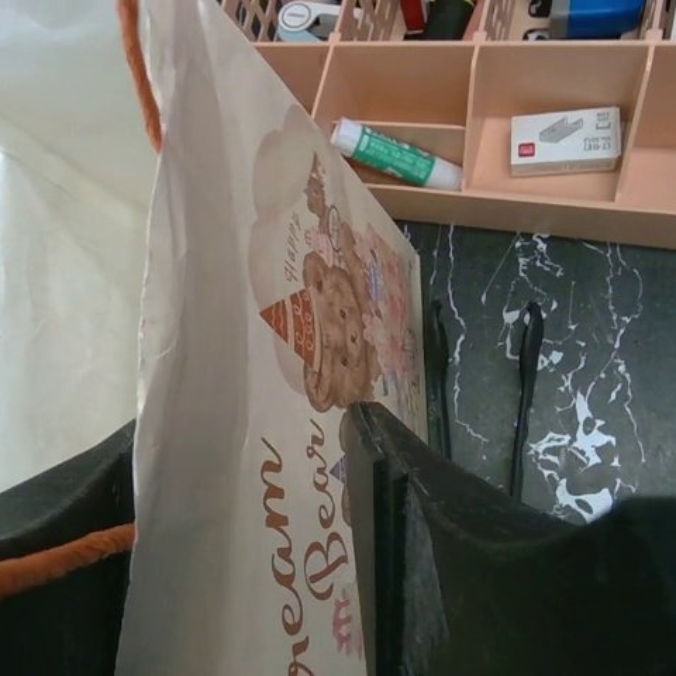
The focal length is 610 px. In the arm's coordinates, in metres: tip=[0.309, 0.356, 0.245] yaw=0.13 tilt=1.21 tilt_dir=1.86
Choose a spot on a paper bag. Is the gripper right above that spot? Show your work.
Paper bag: pixel (279, 309)
Spot straight below the gripper: (261, 414)
Offset right in the picture ≈ 0.005 m
Offset up in the picture ≈ 0.028 m
Picture right, in the arm's axes = (cos(yaw), sin(yaw)) = (cos(0.13), sin(0.13)) = (0.992, 0.130)
Picture up, in the arm's axes = (-sin(yaw), cos(yaw)) = (-0.130, 0.992)
Move = offset right × picture right + offset up × picture up = 0.005 × (0.992, 0.130) + 0.028 × (-0.130, 0.992) = (0.001, 0.028) m
Target = tip + move = (0.309, 0.356) + (0.001, 0.028) = (0.310, 0.384) m
Distance to move = √(0.001² + 0.028²) = 0.028 m
Lined up (within 0.02 m)? 0.028 ≥ 0.02, so no
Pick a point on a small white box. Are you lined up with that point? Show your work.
Small white box: pixel (565, 141)
Spot straight below the gripper: (261, 414)
Offset right in the picture ≈ 0.099 m
Offset up in the picture ≈ 0.174 m
Picture right, in the arm's axes = (cos(yaw), sin(yaw)) = (cos(0.13), sin(0.13)) = (0.992, 0.130)
Picture up, in the arm's axes = (-sin(yaw), cos(yaw)) = (-0.130, 0.992)
Move = offset right × picture right + offset up × picture up = 0.099 × (0.992, 0.130) + 0.174 × (-0.130, 0.992) = (0.076, 0.185) m
Target = tip + move = (0.309, 0.356) + (0.076, 0.185) = (0.385, 0.541) m
Distance to move = √(0.076² + 0.185²) = 0.200 m
Lined up (within 0.02 m)? 0.200 ≥ 0.02, so no
